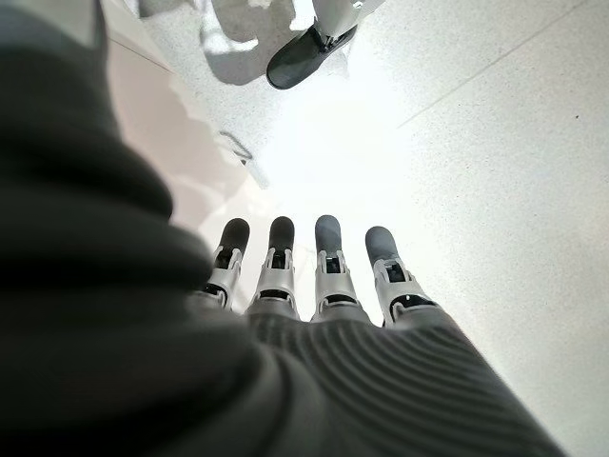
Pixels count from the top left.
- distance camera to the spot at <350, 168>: 58.2 cm
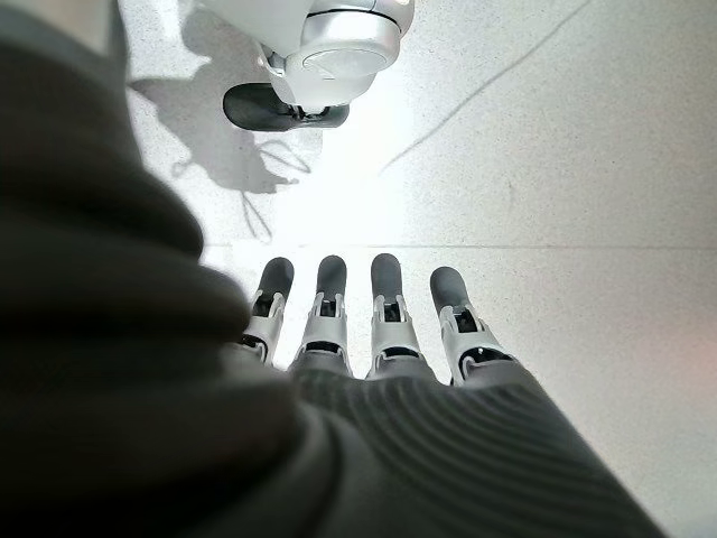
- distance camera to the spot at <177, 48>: 47.1 cm
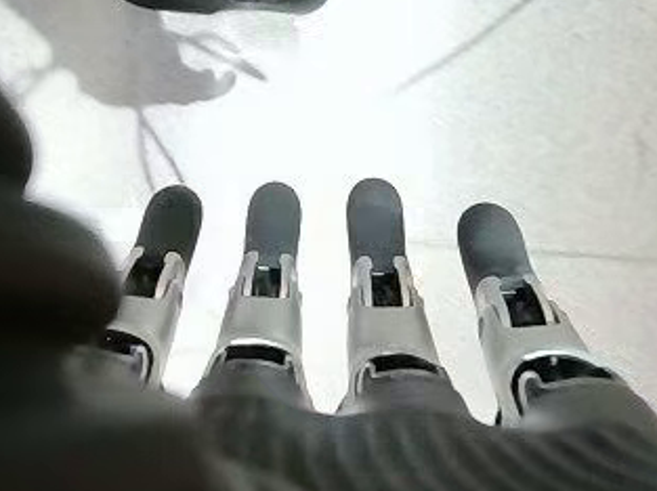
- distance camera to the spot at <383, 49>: 51.8 cm
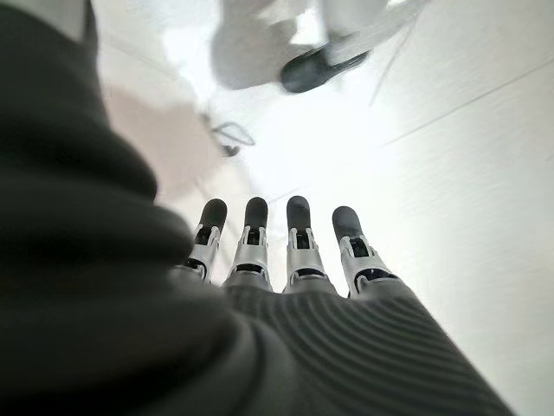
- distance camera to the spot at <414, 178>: 54.9 cm
